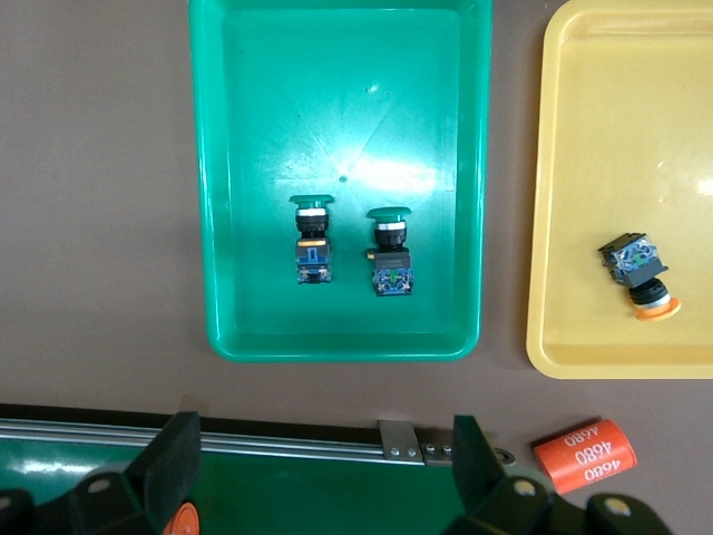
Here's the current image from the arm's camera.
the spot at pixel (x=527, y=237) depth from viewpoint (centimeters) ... 40.7
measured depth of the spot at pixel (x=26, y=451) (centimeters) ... 36.5
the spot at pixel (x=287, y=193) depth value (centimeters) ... 40.2
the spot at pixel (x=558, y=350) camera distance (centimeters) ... 41.8
